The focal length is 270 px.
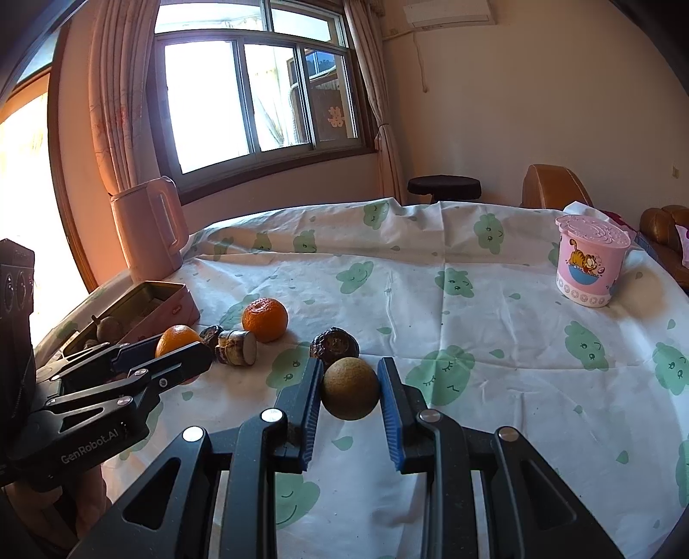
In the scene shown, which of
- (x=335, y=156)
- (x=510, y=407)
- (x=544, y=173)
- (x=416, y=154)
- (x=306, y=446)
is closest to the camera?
(x=306, y=446)

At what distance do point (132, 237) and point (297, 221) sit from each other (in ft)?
1.193

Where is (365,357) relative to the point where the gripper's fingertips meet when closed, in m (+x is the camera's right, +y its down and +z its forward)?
(0.014, 0.015, 0.086)

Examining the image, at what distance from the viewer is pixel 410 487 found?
4.59 inches

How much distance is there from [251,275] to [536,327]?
1.250 feet

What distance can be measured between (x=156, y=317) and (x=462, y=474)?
31.9 centimetres

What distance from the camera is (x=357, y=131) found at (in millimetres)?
1985

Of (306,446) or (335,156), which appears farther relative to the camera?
(335,156)

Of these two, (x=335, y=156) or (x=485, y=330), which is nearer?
(x=485, y=330)

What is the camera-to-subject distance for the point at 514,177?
178.2cm

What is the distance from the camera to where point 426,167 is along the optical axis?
7.317 ft

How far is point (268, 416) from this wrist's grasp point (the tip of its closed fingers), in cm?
6.0

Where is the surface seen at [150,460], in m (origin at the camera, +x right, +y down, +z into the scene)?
(-0.157, 0.131, 0.135)

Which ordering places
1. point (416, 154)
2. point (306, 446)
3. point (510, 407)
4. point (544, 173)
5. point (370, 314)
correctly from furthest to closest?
point (416, 154) → point (544, 173) → point (370, 314) → point (510, 407) → point (306, 446)

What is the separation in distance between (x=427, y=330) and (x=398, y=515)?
0.523ft

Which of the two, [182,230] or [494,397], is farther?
[182,230]

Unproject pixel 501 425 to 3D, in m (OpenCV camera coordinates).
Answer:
(0.101, 0.085, 0.138)

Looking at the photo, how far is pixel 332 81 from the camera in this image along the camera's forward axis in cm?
170.7

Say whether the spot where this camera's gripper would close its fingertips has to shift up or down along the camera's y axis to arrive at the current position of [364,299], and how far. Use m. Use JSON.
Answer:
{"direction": "up", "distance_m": 0.033}

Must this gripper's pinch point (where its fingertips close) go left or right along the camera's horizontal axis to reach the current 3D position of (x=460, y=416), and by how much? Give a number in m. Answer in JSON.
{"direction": "right", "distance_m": 0.074}

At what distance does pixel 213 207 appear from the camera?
1201 millimetres

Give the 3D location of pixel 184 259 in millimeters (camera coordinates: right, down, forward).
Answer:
(-385, -87, 535)

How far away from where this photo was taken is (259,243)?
458 millimetres

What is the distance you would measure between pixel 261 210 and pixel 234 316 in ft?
4.297

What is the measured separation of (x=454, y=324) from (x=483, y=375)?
0.209 feet

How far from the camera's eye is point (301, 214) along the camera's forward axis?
450mm

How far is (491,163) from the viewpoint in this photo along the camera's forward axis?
1.847 m
